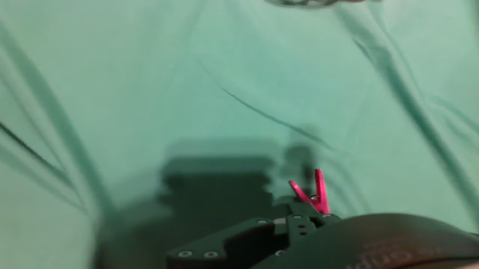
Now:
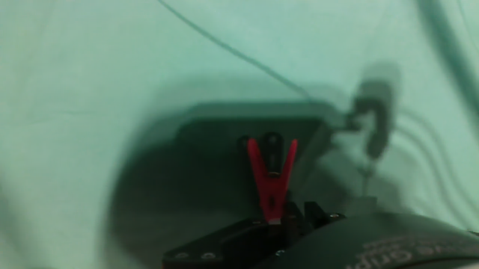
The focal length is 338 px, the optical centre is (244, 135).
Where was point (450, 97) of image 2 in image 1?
[418, 139]
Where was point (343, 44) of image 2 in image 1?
[344, 110]
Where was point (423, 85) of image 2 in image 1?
[399, 132]
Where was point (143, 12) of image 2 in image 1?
[216, 100]
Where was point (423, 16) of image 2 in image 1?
[393, 89]
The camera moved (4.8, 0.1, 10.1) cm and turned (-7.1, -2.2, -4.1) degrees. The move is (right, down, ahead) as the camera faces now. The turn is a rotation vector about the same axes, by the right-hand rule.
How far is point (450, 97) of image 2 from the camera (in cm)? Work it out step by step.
In image 1: (418, 139)
Lens distortion: small
With the camera's turn undone = (418, 139) rotated by (7.1, 2.2, 4.1) degrees = (436, 110)
Shift in x = 436 - 450 = -14 px
Pixels from centre = 436 - 244 = 192 px
Depth = (focal length * move right - pixels from centre * move ahead) / shift = (338 * 4.8 - 192 * 10.1) / (-14) = (1622.4 - 1939.2) / (-14) = -316.8 / (-14) = 22.6 cm
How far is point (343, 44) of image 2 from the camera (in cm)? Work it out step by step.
In image 1: (344, 110)
Lens distortion: small
With the camera's turn undone = (344, 110) rotated by (7.1, 2.2, 4.1) degrees = (363, 75)
Shift in y = 75 - 44 = 31 px
Pixels from centre = 75 - 135 = -60 px
Depth = (focal length * move down - pixels from centre * move ahead) / shift = (338 * 0.1 - (-60) * 10.1) / 31 = (33.8 - (-606)) / 31 = 639.8 / 31 = 20.6 cm
